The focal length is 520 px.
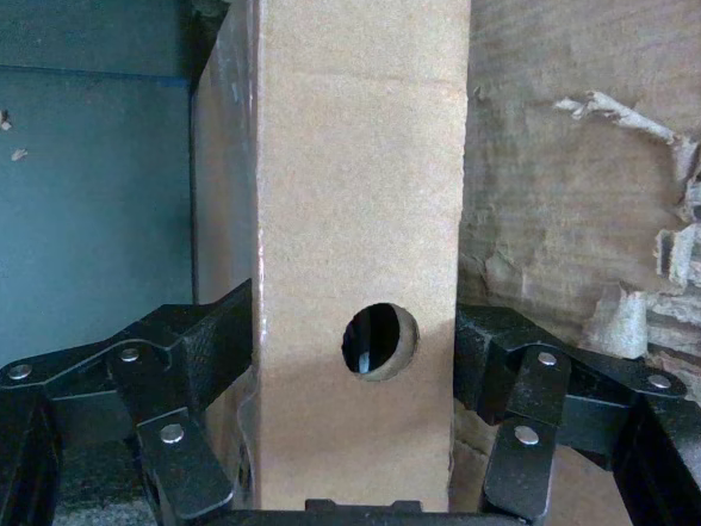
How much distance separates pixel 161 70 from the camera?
0.809ft

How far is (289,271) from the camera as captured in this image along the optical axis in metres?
0.117

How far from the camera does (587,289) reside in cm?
13.5

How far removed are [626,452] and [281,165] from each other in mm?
91

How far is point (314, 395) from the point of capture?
0.121 metres

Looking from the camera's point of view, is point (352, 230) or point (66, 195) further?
point (66, 195)

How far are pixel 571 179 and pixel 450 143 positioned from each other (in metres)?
0.034

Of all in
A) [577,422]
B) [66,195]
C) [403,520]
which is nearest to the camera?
[403,520]

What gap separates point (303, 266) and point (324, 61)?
1.80 inches

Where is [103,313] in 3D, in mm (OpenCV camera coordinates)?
(-132, 27, 267)

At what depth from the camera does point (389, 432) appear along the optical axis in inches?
5.02

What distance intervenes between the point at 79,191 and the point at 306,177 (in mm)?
188

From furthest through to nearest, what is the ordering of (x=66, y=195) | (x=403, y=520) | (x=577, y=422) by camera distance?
(x=66, y=195) → (x=577, y=422) → (x=403, y=520)

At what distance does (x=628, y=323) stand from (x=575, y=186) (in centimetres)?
3.6

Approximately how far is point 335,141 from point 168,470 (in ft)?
0.249

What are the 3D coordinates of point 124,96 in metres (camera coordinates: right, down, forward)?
(-0.115, -0.085, 0.254)

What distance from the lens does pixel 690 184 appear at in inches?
4.41

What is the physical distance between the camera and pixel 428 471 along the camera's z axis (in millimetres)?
131

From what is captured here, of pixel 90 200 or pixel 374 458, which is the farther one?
pixel 90 200

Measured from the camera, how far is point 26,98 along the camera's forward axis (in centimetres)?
23.8

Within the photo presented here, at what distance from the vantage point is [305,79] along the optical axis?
0.374ft

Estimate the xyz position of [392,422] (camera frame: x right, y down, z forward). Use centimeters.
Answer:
(1.0, 3.9, 12.8)
